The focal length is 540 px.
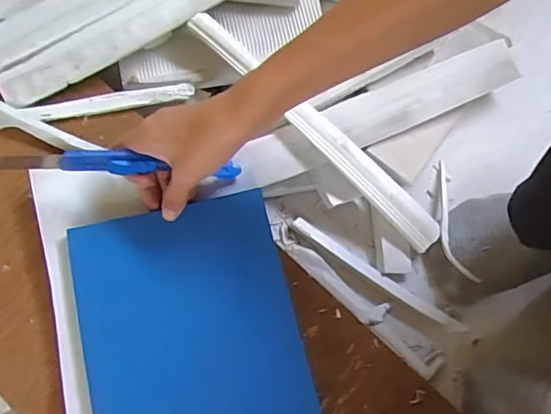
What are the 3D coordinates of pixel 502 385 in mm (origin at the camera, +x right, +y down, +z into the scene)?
(187, 147, 449)

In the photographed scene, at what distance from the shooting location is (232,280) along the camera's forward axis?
423 millimetres

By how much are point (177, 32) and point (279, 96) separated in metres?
0.18

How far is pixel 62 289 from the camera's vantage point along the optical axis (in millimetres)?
401

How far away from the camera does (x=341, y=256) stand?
19.34 inches

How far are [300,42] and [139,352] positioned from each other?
24.8cm

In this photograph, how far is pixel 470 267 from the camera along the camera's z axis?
0.48m

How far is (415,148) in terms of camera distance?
507mm

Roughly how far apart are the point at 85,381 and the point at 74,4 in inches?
11.97

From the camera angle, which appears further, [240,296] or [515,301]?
[515,301]

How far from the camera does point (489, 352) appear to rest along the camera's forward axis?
47.4 centimetres

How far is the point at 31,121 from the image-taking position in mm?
450

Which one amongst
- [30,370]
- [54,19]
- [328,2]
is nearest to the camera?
[30,370]

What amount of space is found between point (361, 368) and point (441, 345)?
101mm

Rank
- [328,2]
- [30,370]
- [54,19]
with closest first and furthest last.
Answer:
1. [30,370]
2. [54,19]
3. [328,2]

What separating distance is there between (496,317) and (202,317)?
264mm

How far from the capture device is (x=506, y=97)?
0.53 metres

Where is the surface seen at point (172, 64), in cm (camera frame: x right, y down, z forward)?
(-9.1, -12.6, 47.7)

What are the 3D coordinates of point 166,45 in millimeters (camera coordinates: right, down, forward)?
(-96, -143, 479)

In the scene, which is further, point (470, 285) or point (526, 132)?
point (526, 132)

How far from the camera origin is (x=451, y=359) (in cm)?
47.3

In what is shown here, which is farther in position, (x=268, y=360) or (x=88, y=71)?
(x=88, y=71)

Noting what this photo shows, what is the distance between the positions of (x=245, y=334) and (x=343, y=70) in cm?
20.9
